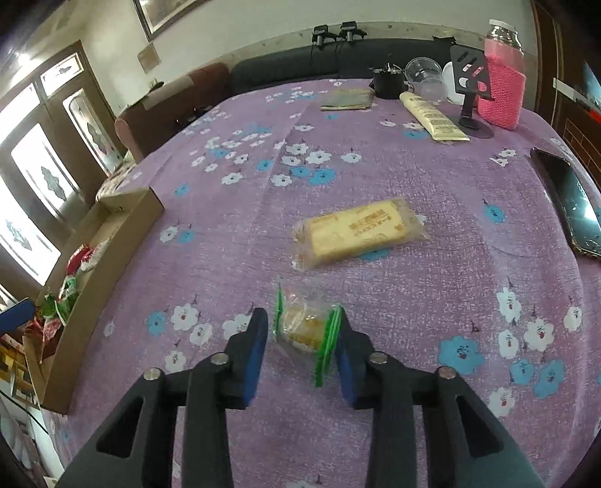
Question: At which pixel can you see the longer wrapped yellow cake bar, and how far away, in m? Not visible? Then just say "N/A".
Answer: (357, 233), 0.147 m

Question: Find the purple flowered tablecloth. Give the pixel, then the depth in m. Not visible? Then just say "N/A".
Answer: (432, 300), 0.116 m

Question: How much distance lies between the spot at pixel (215, 73) and the spot at pixel (283, 193), point to point? Reply in plain English.
Answer: Roughly 1.776 m.

Question: The cream tube further away than the spot at pixel (444, 268)? Not visible? Then just say "N/A".
Answer: yes

